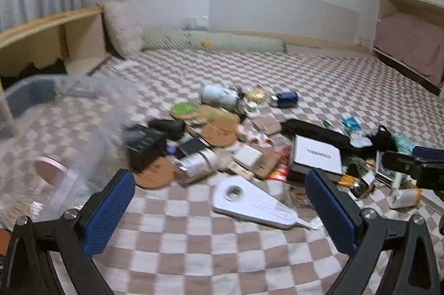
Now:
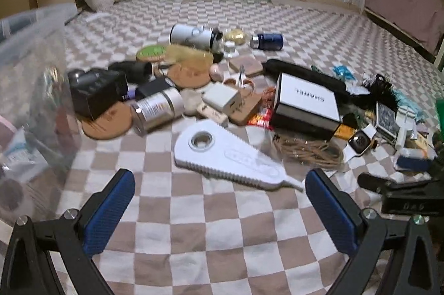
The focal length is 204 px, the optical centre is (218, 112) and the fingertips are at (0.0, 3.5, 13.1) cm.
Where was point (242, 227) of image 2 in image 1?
[265, 256]
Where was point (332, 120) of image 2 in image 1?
[336, 173]
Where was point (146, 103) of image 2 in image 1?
[189, 162]
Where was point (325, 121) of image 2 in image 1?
[330, 175]
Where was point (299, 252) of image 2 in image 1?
[306, 273]
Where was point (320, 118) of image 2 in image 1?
[326, 173]
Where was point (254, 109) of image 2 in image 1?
[274, 166]
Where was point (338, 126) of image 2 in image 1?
[341, 176]
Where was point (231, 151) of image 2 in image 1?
[256, 201]
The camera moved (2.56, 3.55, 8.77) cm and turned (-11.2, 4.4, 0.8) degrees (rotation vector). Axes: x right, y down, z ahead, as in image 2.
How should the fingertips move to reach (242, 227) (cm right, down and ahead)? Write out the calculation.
In image 1: (265, 256)
Lens distortion: too large to triangulate
Estimated depth ≈ 20.1 cm
Right of the camera ≈ 2.7 cm
Down from the camera ≈ 12.9 cm
Offset = (right, down, depth) - fingertips = (2.7, 12.9, 20.1) - (0.0, 3.5, 13.1) = (2.7, 9.4, 7.0) cm
Between the fingers? no
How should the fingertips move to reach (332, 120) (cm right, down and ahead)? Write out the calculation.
In image 1: (336, 173)
Lens distortion: too large to triangulate
Estimated depth ≈ 28.6 cm
Right of the camera ≈ 18.1 cm
Down from the camera ≈ 1.2 cm
Offset = (right, down, depth) - fingertips = (18.1, 1.2, 28.6) - (0.0, 3.5, 13.1) = (18.1, -2.3, 15.5) cm
Between the fingers? no
